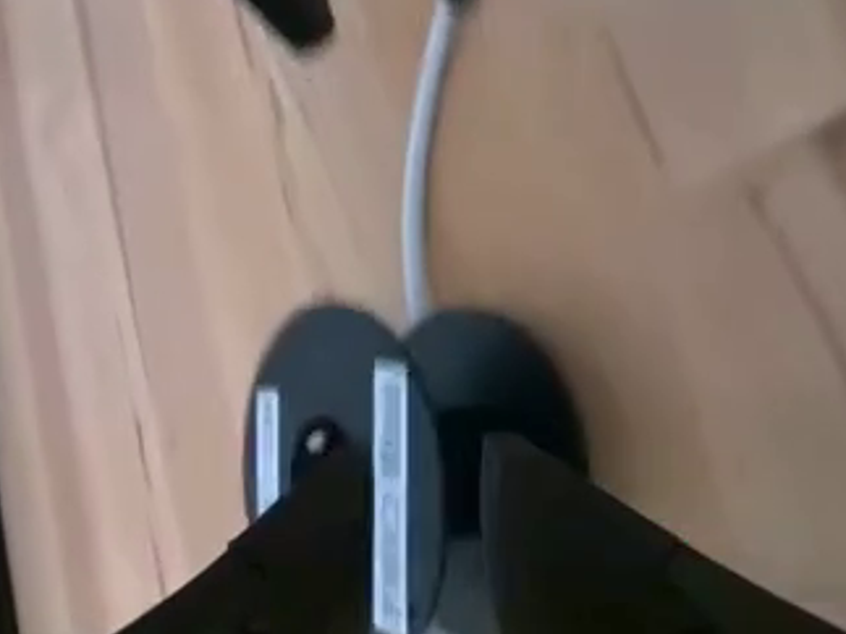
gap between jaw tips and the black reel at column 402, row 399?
Distance from the claw tips to the black reel is estimated at 0.03 m.
